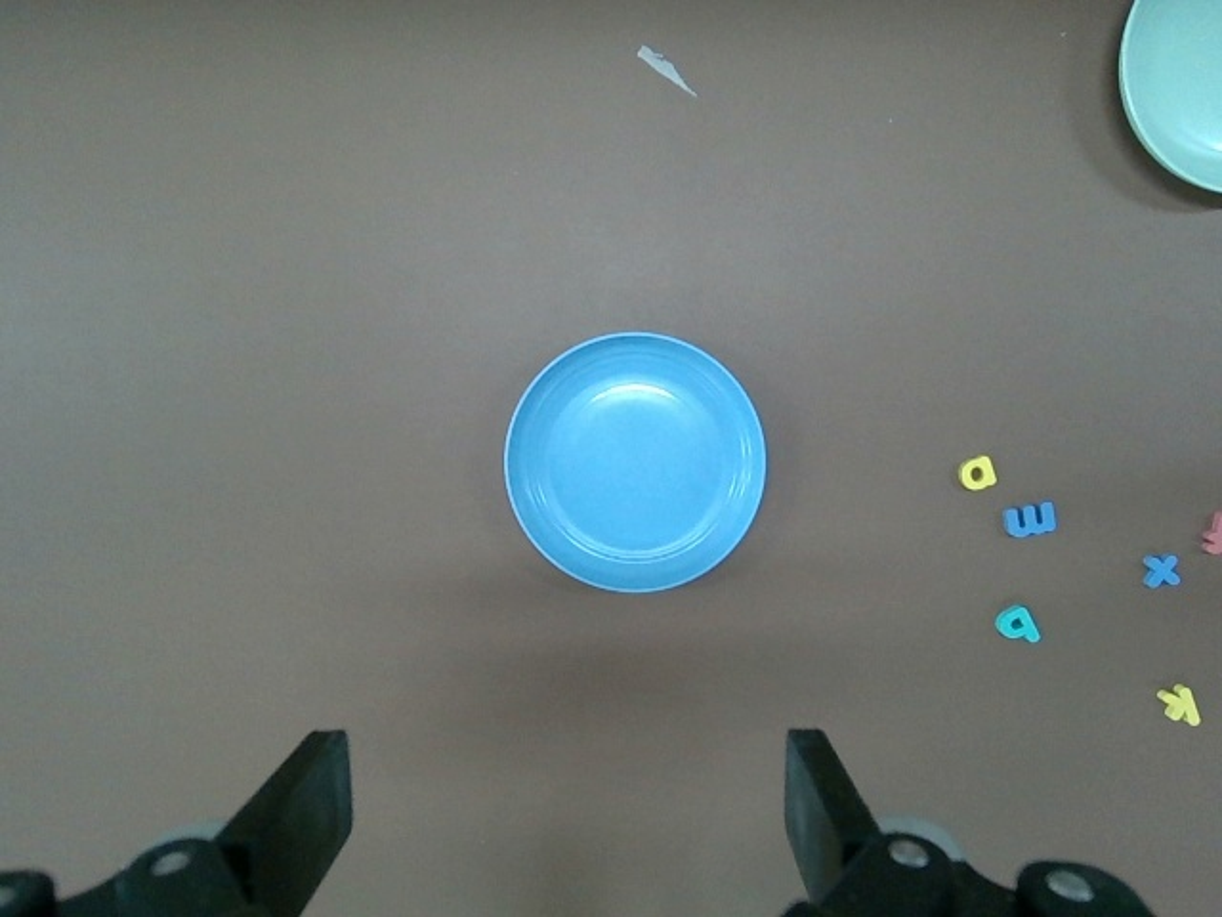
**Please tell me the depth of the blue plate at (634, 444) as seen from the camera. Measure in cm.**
Around 57.7 cm.

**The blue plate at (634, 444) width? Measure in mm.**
I'd say 196 mm.

